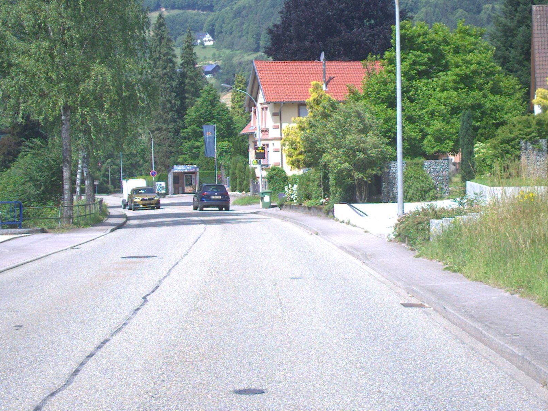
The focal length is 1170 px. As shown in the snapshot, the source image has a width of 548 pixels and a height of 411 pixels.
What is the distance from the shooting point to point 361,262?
23063 millimetres

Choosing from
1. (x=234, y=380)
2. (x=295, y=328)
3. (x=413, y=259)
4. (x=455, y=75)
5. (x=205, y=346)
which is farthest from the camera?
(x=455, y=75)

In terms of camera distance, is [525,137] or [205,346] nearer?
[205,346]

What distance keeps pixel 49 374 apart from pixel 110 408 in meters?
1.72

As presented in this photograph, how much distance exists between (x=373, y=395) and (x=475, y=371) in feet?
4.92

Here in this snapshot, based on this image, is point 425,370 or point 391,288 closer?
point 425,370

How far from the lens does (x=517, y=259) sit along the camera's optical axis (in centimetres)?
1675

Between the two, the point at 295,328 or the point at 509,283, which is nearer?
the point at 295,328

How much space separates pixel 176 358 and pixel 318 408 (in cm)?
265

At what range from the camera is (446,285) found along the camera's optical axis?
16635 millimetres

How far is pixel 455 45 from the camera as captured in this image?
5685cm

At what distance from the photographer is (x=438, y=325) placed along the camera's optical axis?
42.2 ft

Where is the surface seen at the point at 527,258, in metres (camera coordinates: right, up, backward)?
(3.49, -0.73, -16.15)

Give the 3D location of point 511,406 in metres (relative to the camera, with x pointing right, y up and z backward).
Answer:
(1.66, -1.39, -8.20)

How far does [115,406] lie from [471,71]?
4821cm

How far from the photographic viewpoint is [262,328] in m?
12.6

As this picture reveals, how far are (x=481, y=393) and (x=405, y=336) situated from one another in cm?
317

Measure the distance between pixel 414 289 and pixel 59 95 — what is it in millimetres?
28312

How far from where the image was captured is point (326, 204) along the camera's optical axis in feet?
178

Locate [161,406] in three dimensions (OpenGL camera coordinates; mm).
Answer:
(-788, -1401, -8245)

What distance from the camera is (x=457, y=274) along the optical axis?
19050 mm

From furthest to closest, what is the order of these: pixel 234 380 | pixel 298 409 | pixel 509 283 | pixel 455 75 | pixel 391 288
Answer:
1. pixel 455 75
2. pixel 391 288
3. pixel 509 283
4. pixel 234 380
5. pixel 298 409

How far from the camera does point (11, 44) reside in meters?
42.3
